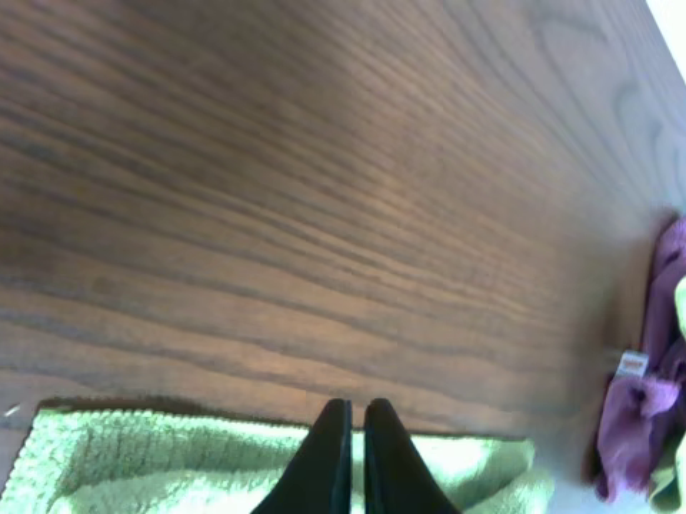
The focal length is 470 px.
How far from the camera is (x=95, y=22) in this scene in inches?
4.91

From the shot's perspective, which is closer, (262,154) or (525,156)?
(262,154)

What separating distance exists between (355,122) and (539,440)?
0.896ft

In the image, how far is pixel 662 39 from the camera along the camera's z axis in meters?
0.40

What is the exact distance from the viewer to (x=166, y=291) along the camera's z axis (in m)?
0.14

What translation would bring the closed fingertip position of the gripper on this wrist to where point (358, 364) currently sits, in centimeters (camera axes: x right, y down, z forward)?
(0.5, 1.3, 10.8)

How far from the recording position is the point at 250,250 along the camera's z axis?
0.16 meters

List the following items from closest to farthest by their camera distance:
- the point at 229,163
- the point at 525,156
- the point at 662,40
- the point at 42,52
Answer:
the point at 42,52 < the point at 229,163 < the point at 525,156 < the point at 662,40

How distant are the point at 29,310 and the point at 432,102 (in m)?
0.18

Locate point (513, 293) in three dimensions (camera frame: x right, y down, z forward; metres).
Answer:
(0.105, 0.022, 0.282)

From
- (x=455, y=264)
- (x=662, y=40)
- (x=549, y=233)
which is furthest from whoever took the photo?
(x=662, y=40)

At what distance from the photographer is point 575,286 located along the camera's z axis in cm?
33.9

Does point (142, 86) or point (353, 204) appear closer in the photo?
point (142, 86)

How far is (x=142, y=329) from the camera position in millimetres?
142

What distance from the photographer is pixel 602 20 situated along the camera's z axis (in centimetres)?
31.9

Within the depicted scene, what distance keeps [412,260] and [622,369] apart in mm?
315

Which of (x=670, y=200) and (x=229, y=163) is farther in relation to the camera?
(x=670, y=200)

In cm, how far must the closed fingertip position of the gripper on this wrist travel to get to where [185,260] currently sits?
8.1

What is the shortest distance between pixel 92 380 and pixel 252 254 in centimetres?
6.2

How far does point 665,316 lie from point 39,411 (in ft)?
1.62

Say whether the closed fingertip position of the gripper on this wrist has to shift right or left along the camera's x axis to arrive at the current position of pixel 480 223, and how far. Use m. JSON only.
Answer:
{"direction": "right", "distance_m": 0.073}

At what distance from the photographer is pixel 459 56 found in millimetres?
223

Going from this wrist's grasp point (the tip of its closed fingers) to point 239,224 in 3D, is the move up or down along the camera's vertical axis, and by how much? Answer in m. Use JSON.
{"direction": "up", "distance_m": 0.045}

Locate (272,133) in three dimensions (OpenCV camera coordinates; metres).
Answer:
(-0.025, -0.043, 0.162)

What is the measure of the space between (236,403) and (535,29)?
25.6cm

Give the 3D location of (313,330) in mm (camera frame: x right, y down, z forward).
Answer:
(-12, 29, 184)

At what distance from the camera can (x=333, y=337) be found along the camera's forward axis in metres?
0.19
